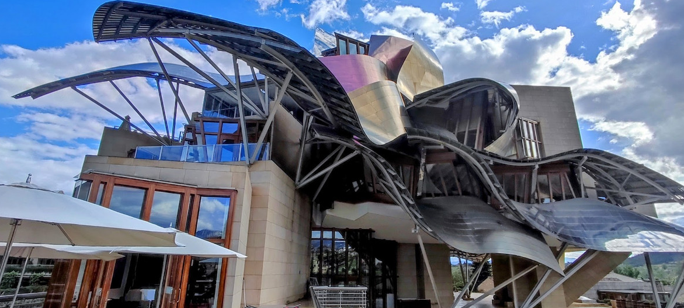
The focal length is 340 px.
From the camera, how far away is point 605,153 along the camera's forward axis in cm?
1806

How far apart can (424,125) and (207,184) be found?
1684 cm

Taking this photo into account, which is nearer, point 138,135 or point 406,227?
point 406,227

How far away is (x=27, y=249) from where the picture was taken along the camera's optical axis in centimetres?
748

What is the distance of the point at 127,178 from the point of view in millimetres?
10880

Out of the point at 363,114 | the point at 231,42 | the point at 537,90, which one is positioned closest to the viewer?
the point at 231,42

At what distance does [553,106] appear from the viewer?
32.8 m

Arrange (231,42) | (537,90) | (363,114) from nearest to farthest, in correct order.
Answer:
(231,42), (363,114), (537,90)

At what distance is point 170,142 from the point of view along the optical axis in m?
28.8

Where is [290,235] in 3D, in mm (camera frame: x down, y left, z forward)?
(4167, 2602, 17402)

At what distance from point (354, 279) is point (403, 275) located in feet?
15.8

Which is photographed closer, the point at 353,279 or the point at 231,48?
the point at 231,48

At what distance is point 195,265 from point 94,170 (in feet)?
14.2

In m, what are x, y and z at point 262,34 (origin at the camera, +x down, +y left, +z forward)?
(-4.00, 2.65, 11.50)

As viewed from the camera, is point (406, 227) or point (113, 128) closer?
point (406, 227)

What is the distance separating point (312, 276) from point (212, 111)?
54.7 feet

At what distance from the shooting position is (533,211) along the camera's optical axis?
18149 mm

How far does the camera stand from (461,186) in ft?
71.6

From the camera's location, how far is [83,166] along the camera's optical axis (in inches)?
474

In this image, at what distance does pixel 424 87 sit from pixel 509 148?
30.4ft

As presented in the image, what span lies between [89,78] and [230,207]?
60.0 feet

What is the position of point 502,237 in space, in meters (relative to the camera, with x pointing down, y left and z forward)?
(3.90, -7.49, 15.66)

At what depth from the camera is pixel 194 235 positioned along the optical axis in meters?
11.7
